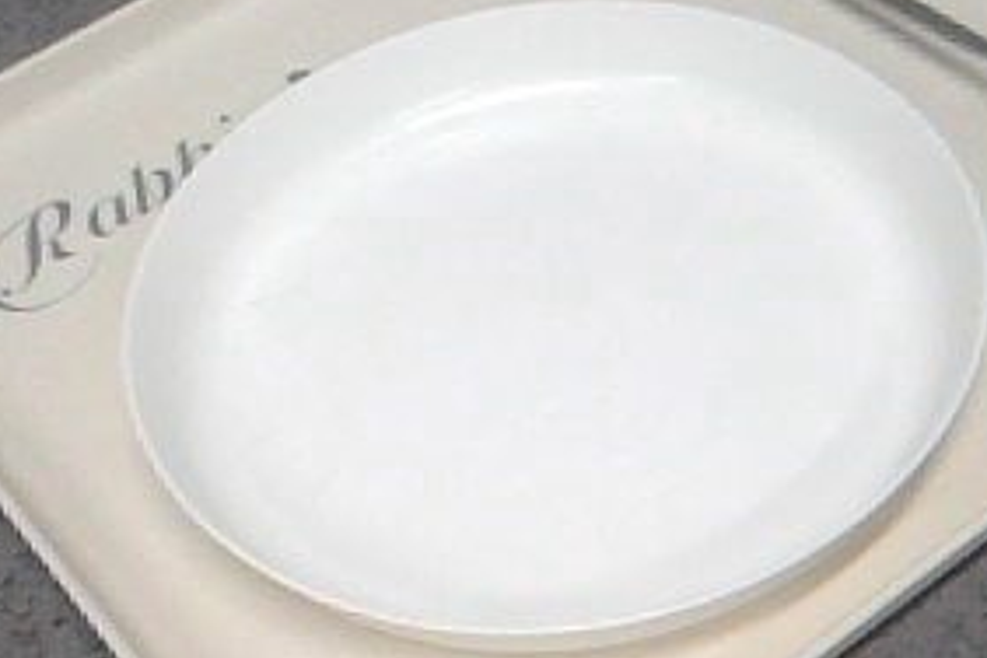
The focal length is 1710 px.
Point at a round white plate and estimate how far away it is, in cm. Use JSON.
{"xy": [561, 313], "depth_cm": 37.9}
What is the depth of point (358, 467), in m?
0.359
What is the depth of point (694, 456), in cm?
35.0
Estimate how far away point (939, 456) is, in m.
0.346
